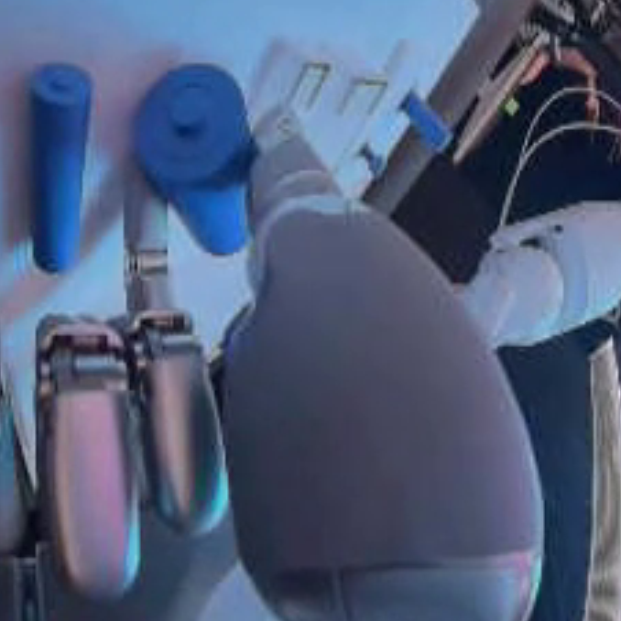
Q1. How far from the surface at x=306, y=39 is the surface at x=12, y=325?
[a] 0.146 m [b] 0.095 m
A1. a

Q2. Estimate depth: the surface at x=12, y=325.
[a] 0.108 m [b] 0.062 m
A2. a

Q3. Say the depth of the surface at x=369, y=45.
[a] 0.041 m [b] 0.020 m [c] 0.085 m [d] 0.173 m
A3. d

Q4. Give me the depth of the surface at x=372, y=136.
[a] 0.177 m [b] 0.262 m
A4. b

